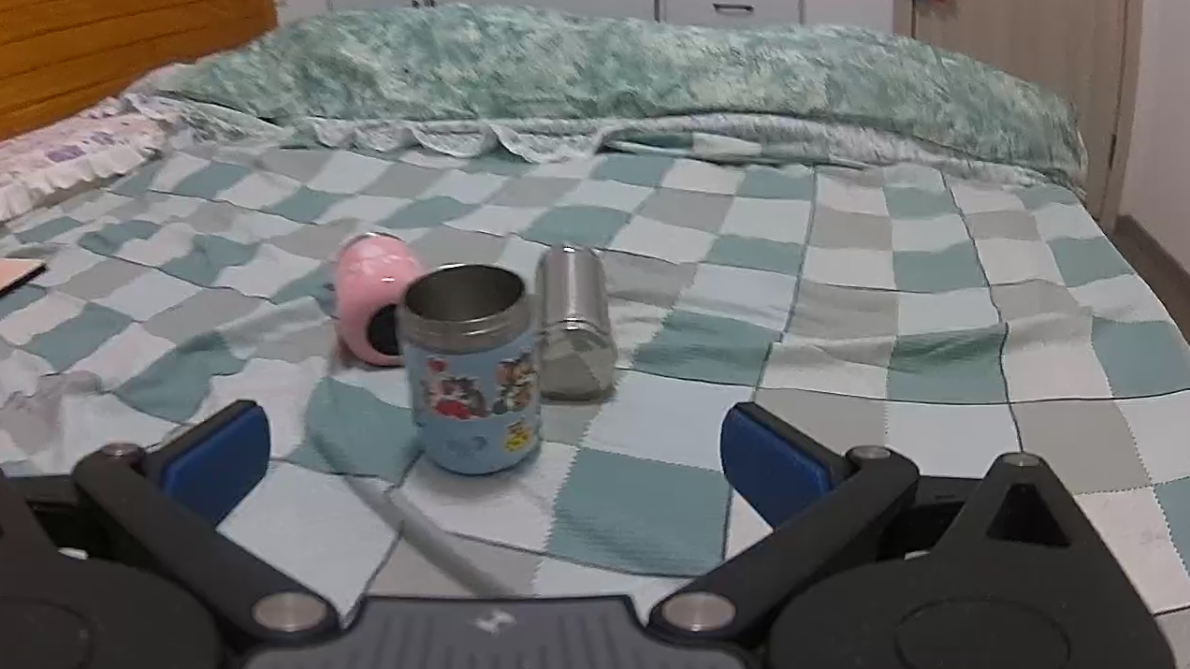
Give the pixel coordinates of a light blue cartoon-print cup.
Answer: <475, 370>
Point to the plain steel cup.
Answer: <573, 336>
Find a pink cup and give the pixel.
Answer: <377, 298>
